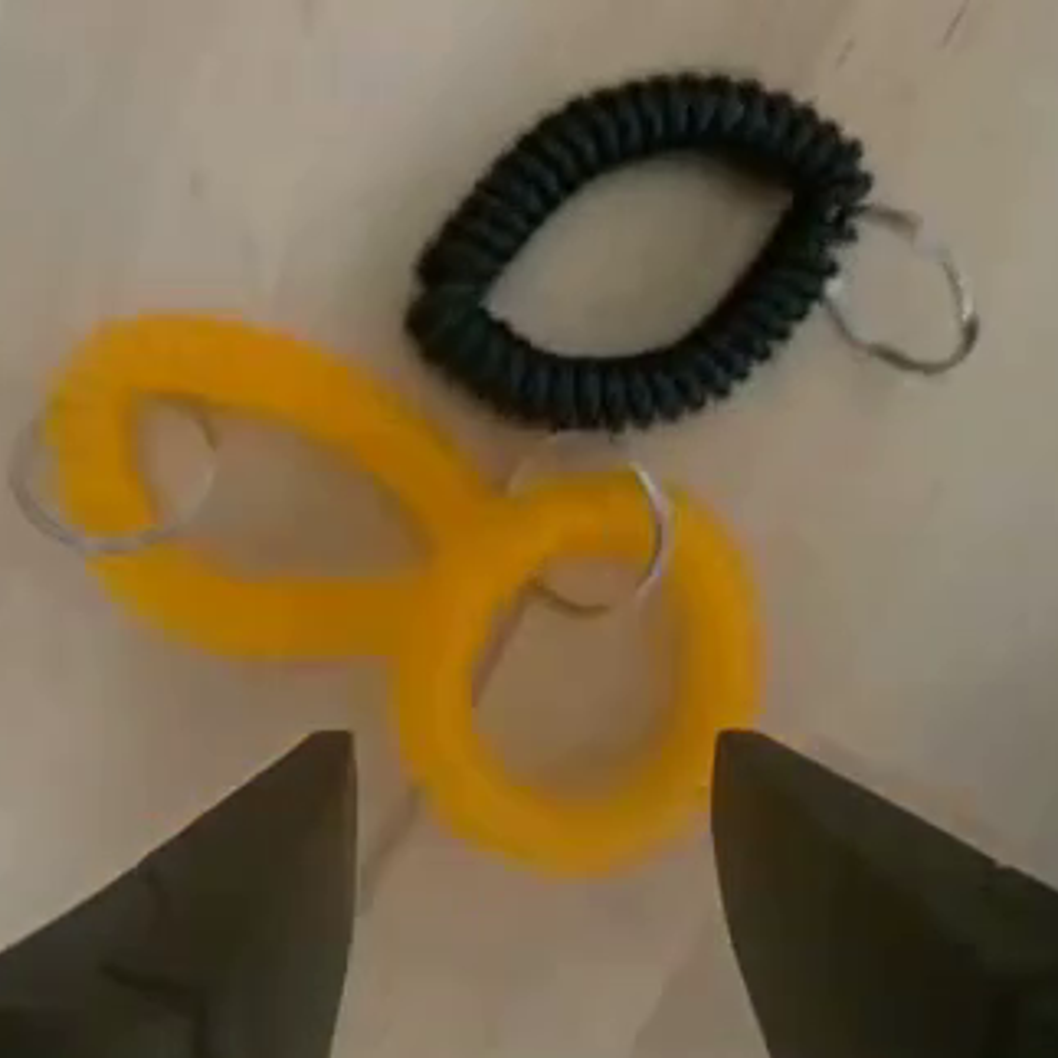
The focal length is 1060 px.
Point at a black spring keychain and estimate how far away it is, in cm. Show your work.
Pixel: (650, 244)
Edge pixels: (646, 81), (707, 403)
Apparent size = √((707 − 646)² + (403 − 81)²) = 328 px
True size ≈ 4.1 cm
Depth = focal length × true size ÷ apparent size = 1060 × 4.1 ÷ 328 = 13.2 cm
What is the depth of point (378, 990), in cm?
15.3
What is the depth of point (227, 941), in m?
0.06
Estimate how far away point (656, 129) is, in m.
0.13
